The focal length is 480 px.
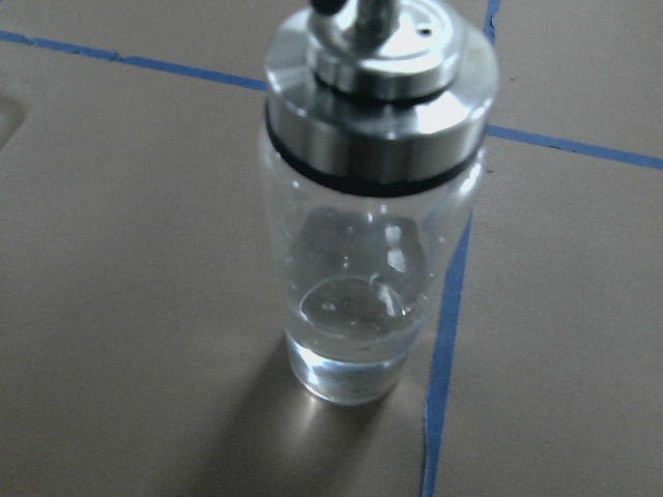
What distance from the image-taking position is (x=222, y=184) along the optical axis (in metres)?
0.293

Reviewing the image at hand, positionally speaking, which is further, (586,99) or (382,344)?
(586,99)

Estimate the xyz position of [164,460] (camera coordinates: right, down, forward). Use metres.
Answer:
(-0.074, 0.094, 0.211)

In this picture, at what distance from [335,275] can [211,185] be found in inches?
6.63

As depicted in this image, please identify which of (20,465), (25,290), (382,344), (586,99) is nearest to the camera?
(382,344)

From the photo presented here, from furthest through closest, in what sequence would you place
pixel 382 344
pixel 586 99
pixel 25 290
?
pixel 586 99 → pixel 25 290 → pixel 382 344

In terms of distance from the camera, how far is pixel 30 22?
373 millimetres

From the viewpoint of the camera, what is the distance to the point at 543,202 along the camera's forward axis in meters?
0.294

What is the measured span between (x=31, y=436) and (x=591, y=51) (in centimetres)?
44.5

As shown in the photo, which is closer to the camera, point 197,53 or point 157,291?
point 157,291

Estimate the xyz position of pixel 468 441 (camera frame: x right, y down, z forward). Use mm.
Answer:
(62, 89, 219)

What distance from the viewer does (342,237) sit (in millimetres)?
135

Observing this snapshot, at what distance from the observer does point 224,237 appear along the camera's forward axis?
0.273 metres

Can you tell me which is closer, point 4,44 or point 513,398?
point 513,398

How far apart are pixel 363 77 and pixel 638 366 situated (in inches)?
8.92

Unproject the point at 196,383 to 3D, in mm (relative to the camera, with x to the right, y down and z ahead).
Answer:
(-65, 65, 229)

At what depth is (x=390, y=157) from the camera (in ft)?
0.344

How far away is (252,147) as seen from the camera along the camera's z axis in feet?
1.019

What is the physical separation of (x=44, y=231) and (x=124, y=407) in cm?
11.8

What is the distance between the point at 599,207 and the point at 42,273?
1.062 ft

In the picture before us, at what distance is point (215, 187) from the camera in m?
0.292

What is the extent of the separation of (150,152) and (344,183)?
23.1 centimetres

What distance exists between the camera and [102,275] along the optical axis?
0.845 ft
